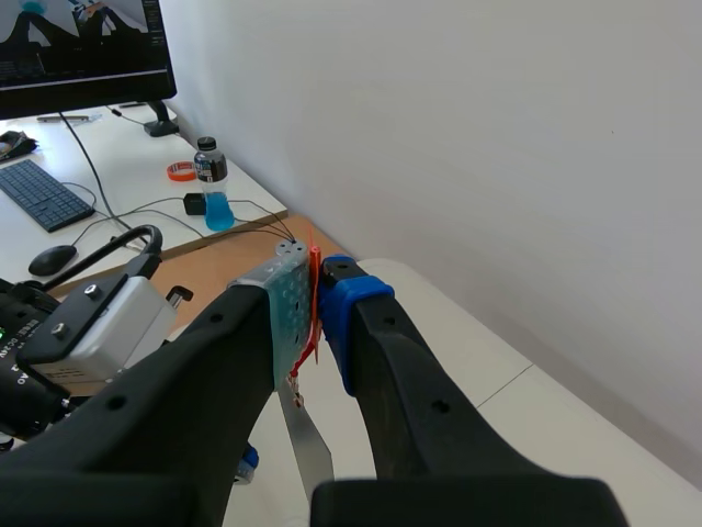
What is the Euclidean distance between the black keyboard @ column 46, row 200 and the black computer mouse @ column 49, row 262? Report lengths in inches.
The distance of the black keyboard @ column 46, row 200 from the black computer mouse @ column 49, row 262 is about 11.6 inches.
